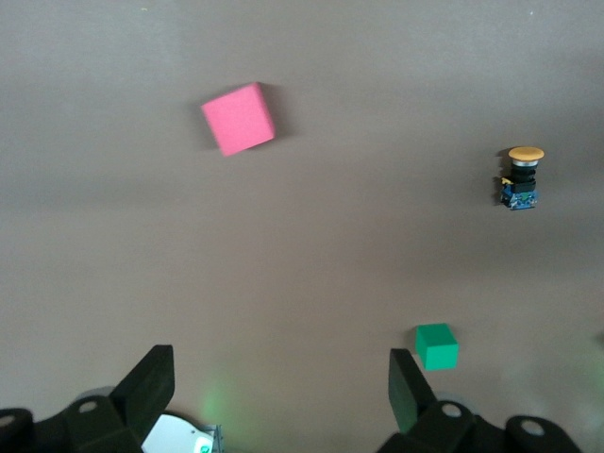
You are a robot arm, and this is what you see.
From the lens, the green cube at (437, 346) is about 556 millimetres away.
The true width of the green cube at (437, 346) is 64 millimetres.
